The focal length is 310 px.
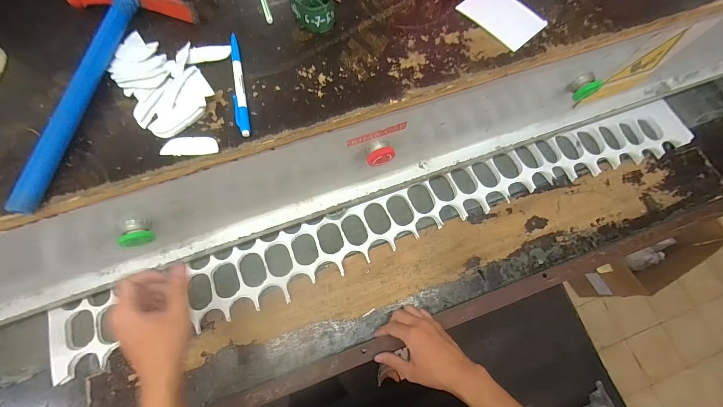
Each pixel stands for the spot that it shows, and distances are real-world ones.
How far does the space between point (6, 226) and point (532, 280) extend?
68.4 cm

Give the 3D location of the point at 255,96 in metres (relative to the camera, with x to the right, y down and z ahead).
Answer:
(-0.114, -0.115, 0.338)

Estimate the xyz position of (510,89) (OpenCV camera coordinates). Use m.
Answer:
(0.294, -0.226, 0.619)

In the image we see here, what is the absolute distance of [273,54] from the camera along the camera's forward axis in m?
0.358

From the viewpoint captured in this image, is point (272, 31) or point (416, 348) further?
point (416, 348)

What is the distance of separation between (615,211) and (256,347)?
0.711 metres

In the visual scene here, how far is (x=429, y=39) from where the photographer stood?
0.367 meters

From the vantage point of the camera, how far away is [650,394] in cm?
136.6

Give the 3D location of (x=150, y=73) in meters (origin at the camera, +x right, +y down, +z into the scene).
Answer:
(-0.225, -0.138, 0.335)

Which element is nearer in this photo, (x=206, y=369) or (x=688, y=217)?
(x=206, y=369)

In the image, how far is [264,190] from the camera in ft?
1.876

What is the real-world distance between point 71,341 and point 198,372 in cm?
21.7

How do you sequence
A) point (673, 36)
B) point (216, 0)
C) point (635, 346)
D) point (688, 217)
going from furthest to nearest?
point (635, 346), point (688, 217), point (673, 36), point (216, 0)

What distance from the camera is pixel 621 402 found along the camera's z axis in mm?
1337

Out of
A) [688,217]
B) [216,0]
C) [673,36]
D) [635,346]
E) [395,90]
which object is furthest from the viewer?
[635,346]

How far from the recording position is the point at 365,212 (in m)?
0.591

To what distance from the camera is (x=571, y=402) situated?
4.179ft

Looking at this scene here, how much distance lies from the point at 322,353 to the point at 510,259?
372mm

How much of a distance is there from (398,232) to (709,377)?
1.808m

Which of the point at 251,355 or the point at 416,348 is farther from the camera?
the point at 251,355

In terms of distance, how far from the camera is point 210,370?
1.709 ft

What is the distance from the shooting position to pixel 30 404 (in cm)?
52.1

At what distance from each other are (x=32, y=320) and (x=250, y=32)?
23.44 inches
